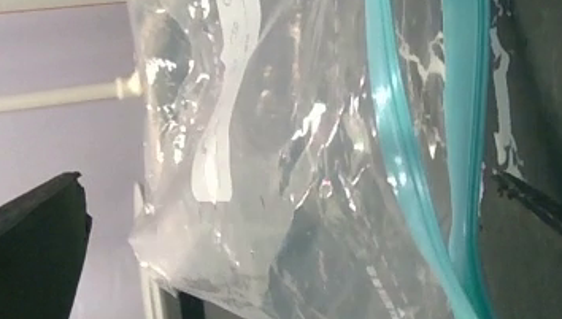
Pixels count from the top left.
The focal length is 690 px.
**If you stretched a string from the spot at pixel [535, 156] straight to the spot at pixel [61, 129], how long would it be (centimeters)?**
Approximately 93.3cm.

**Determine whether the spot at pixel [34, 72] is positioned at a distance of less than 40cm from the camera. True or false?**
False.

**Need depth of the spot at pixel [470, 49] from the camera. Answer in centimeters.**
Approximately 16.6cm.

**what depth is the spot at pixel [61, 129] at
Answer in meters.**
Approximately 1.012m.

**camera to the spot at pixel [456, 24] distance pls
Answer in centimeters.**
Approximately 17.0cm.

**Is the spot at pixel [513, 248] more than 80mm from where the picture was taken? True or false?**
True.

